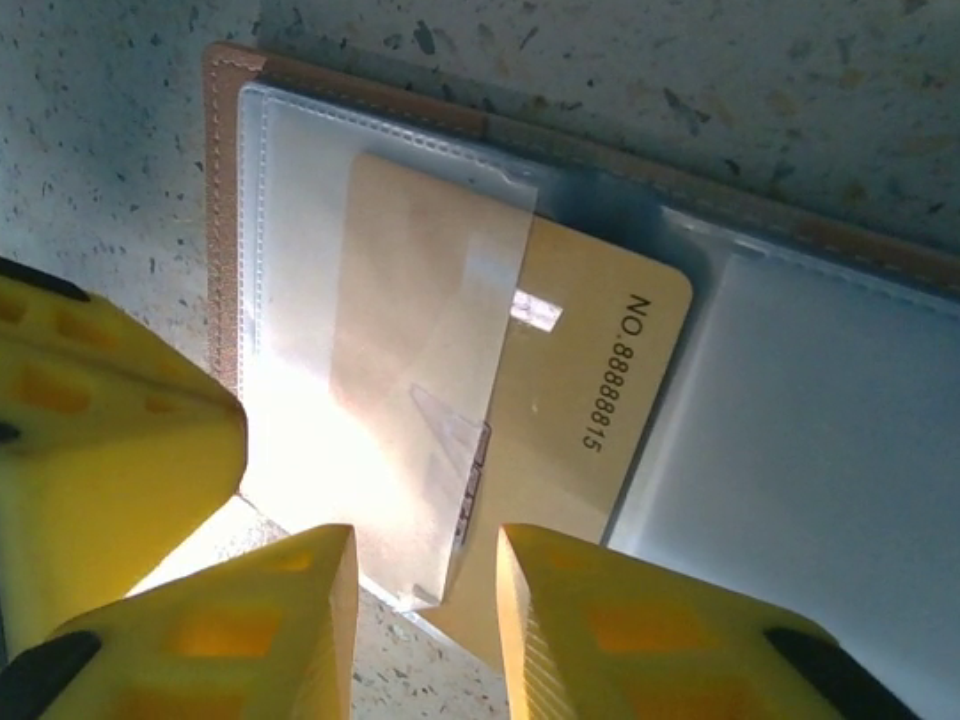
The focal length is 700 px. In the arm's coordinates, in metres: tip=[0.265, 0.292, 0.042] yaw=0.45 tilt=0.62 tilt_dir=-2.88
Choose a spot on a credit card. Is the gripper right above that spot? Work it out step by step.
Credit card: pixel (590, 348)
Spot straight below the gripper: (505, 480)
Offset right in the image ≈ 0.013 m
Offset up in the image ≈ 0.026 m
Image right, in the arm's axes = (cos(yaw), sin(yaw)) = (cos(0.45), sin(0.45)) = (0.900, 0.435)
Image up, in the arm's axes = (-sin(yaw), cos(yaw)) = (-0.435, 0.900)
Move = offset right * image right + offset up * image up = 0.013 * (0.900, 0.435) + 0.026 * (-0.435, 0.900) = (0.000, 0.029) m
Target = tip + move = (0.265, 0.292) + (0.000, 0.029) = (0.265, 0.321) m
Length of the move = sqrt(0.000^2 + 0.029^2) = 0.029 m
Lined up (within 0.02 m)? 0.029 >= 0.02, so no
